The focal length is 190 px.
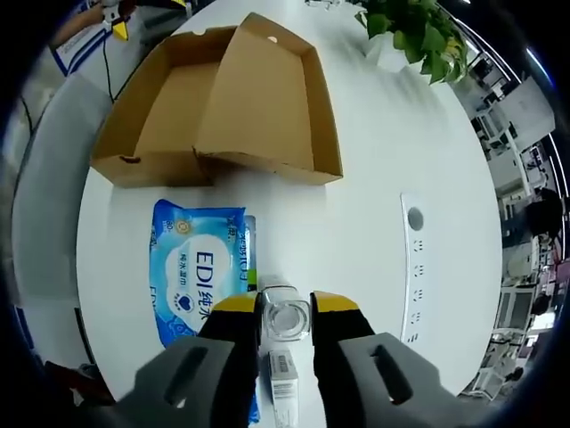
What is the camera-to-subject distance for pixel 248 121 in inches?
7.36

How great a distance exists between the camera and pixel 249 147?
0.601 ft

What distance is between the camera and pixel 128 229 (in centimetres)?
19.5

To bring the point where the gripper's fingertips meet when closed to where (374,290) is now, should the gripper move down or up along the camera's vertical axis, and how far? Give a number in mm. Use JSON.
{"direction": "down", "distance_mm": 56}

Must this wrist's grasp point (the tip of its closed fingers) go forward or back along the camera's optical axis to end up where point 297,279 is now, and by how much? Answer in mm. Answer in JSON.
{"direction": "forward", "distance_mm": 88}

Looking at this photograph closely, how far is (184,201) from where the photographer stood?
217 millimetres

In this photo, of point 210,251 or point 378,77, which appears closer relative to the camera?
point 210,251

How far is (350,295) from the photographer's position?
21.9 cm

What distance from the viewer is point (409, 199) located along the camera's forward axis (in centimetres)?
26.7

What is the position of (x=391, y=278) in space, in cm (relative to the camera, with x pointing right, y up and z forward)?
(15.5, -10.0, 23.2)

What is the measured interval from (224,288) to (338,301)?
0.12 meters

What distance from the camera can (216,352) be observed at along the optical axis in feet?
0.16

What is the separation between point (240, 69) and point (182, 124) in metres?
0.12

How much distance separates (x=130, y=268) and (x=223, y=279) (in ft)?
0.51

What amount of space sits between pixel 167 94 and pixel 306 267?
0.38 metres

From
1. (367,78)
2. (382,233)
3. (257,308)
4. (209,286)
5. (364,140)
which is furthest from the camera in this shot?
(367,78)

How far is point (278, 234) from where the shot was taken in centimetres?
22.5

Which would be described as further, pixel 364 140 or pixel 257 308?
pixel 364 140

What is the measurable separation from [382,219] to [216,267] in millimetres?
229

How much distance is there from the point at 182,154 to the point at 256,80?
5.80 inches

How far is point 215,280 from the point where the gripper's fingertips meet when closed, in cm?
9.2

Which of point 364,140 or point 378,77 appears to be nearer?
point 364,140

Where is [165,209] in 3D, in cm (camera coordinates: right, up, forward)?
(-12.4, 0.1, 16.5)

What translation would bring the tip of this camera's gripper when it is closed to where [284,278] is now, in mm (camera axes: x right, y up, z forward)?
(-13, -25, 86)

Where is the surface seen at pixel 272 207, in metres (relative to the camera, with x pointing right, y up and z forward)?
(-0.017, 0.005, 0.232)

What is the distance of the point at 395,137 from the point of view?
0.970ft

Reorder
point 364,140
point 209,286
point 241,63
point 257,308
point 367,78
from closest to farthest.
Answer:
1. point 257,308
2. point 209,286
3. point 241,63
4. point 364,140
5. point 367,78
